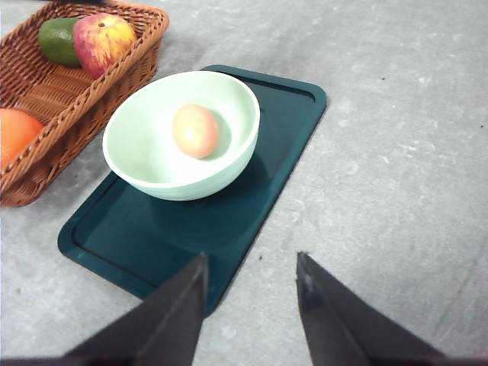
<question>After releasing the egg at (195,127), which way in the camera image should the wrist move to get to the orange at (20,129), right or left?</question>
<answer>left</answer>
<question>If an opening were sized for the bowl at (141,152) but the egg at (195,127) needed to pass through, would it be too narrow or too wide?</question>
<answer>too wide</answer>
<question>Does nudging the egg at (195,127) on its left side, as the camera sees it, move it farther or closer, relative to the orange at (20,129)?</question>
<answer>farther</answer>
